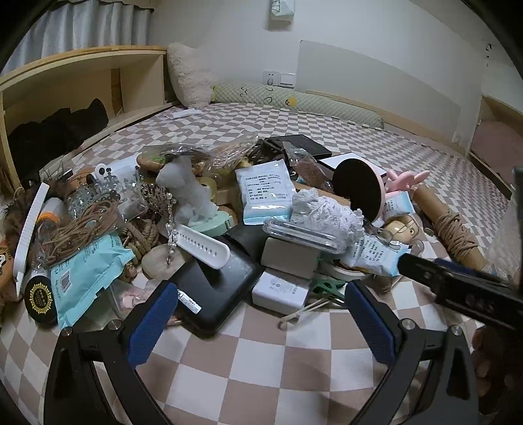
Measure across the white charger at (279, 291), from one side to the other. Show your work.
Actual span ~ 3.6 cm
Edges: (273, 312), (286, 273)
Apparent span = sqrt((286 - 273)**2 + (312 - 273)**2) = 41 px
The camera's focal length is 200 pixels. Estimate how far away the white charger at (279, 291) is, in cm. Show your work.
Depth = focal length * actual span / apparent span = 200 * 3.6 / 41 = 17.6 cm
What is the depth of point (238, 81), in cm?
86.8
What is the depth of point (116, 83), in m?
0.563
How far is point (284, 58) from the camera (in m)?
0.762
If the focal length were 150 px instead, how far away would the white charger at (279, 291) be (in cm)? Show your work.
Depth = focal length * actual span / apparent span = 150 * 3.6 / 41 = 13.2 cm
